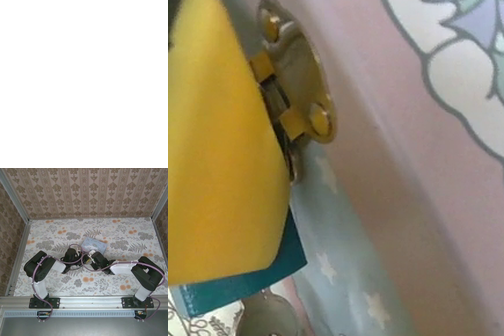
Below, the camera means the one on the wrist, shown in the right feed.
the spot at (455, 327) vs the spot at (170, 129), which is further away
the spot at (455, 327)
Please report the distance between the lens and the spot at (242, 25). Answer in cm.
8.3 cm
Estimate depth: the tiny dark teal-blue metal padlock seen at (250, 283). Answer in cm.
7.0 cm
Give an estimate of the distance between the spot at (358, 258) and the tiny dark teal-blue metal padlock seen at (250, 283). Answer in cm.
1.9 cm
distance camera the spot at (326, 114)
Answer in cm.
6.8 cm
